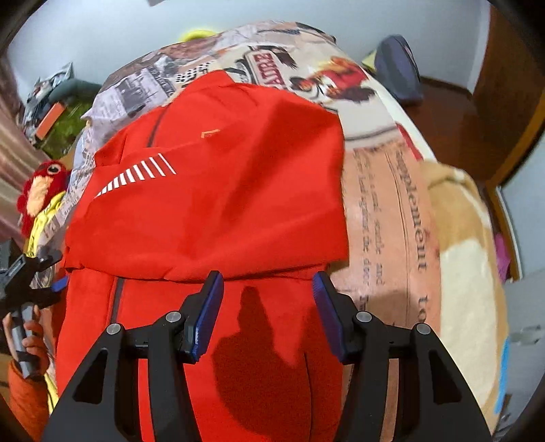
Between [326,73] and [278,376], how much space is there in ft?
1.51

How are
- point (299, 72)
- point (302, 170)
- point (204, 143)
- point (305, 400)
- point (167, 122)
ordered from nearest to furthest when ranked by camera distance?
point (305, 400), point (302, 170), point (204, 143), point (167, 122), point (299, 72)

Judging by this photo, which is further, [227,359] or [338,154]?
[338,154]

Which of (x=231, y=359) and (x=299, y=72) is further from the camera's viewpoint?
(x=299, y=72)

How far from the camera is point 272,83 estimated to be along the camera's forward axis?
325mm

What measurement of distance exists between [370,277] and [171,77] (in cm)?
61.4

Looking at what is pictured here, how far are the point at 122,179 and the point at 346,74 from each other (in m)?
0.42

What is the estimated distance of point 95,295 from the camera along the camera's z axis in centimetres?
16.6

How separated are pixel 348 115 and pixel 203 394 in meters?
0.36

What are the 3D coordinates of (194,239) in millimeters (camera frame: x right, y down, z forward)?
(-62, 13, 173)

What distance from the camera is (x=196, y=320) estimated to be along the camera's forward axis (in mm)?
73

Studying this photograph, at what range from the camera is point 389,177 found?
184 mm

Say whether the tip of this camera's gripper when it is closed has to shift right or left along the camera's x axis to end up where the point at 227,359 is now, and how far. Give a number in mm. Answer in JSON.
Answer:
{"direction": "left", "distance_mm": 29}

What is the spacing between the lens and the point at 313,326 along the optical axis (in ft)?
0.45

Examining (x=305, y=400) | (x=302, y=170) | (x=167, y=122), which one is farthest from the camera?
(x=167, y=122)

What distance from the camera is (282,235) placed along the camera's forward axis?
0.16 metres

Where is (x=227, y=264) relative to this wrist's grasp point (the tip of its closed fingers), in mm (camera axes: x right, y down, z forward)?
(-31, -6, 27)

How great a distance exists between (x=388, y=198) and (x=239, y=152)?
151mm

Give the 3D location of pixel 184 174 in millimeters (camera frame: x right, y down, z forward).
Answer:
(-87, -54, 205)

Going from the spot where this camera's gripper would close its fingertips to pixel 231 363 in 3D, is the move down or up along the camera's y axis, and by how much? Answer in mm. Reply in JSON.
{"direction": "down", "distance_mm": 63}

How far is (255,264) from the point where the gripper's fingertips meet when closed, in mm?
28

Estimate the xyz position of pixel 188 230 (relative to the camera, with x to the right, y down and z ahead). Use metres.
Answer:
(-0.070, 0.005, 0.178)

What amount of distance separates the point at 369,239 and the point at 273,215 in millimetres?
87

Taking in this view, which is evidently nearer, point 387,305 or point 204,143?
point 387,305

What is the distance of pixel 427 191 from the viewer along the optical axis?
0.527ft

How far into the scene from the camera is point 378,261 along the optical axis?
156 millimetres

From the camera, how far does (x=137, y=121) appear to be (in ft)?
1.04
